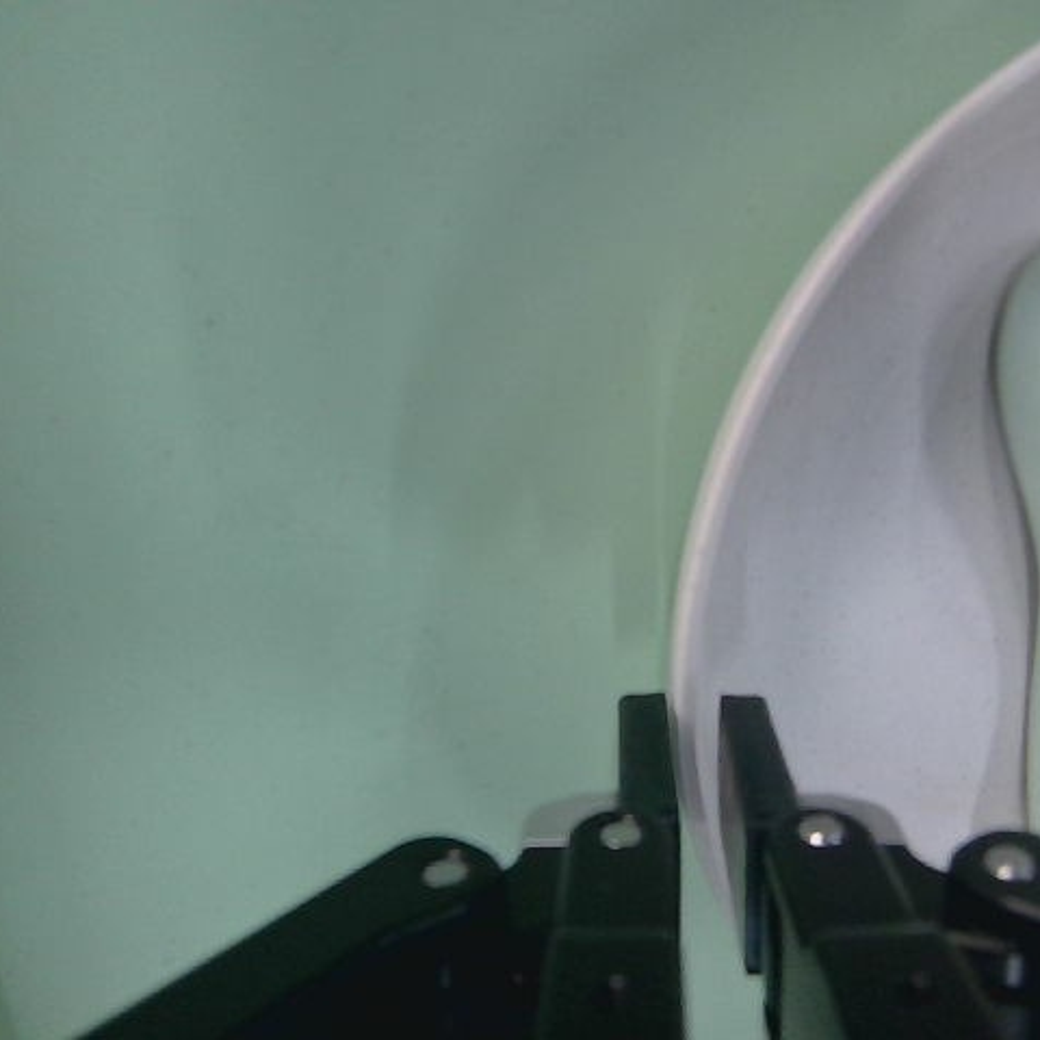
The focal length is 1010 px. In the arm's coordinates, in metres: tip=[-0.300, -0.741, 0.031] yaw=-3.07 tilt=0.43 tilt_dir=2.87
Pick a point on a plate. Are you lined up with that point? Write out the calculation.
Plate: at (856, 583)
Spot straight below the gripper: (699, 762)
Offset right in the image ≈ 0.044 m
Offset up in the image ≈ 0.013 m
Image right, in the arm's axes = (cos(yaw), sin(yaw)) = (cos(-3.07), sin(-3.07)) = (-0.997, -0.072)
Image up, in the arm's axes = (-sin(yaw), cos(yaw)) = (0.072, -0.997)
Move = offset right × image right + offset up × image up = 0.044 × (-0.997, -0.072) + 0.013 × (0.072, -0.997) = (-0.043, -0.016) m
Goal = tip + move = (-0.300, -0.741) + (-0.043, -0.016) = (-0.343, -0.757) m
Length of the move = √((-0.043)² + (-0.016)²) = 0.046 m
Lined up (within 0.02 m)? 0.046 ≥ 0.02, so no
